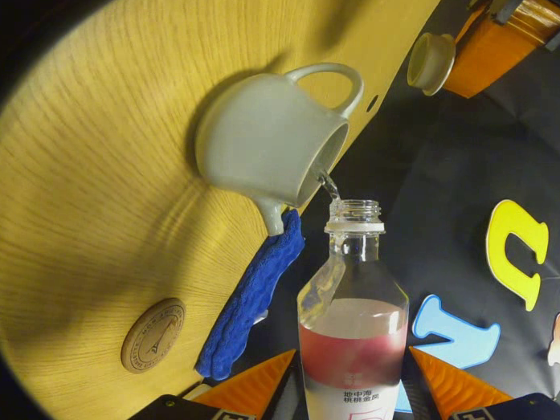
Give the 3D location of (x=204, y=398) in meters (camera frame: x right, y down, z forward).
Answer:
(-0.041, 0.087, 0.078)

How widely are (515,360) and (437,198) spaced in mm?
646

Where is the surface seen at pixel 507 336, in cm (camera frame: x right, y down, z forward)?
(63.0, 40.6, 42.6)

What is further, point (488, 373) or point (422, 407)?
point (488, 373)

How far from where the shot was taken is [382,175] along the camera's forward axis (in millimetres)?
642

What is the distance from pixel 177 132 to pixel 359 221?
104 millimetres

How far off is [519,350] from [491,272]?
1.093 feet

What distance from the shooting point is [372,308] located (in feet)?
0.326

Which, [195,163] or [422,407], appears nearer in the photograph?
[422,407]

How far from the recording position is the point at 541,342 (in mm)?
393

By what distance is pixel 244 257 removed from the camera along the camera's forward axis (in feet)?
1.137

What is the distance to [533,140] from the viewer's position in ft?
1.999

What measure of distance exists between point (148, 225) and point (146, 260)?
0.091 ft

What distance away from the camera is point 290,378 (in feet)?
0.331

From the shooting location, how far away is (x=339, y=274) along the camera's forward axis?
11.4 cm

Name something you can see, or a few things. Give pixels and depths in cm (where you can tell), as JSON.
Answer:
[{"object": "white teapot", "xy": [268, 145], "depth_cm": 11.7}, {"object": "teapot lid", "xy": [431, 62], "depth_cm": 13.0}, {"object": "round cork coaster", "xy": [152, 336], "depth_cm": 15.8}, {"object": "clear water bottle", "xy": [353, 321]}]

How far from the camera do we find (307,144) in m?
0.115

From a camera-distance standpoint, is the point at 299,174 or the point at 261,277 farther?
the point at 261,277
